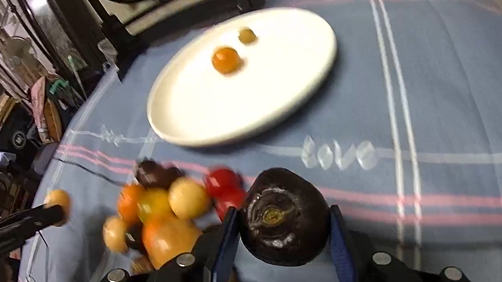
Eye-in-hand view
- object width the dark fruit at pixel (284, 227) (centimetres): 4
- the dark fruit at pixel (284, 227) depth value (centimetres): 10
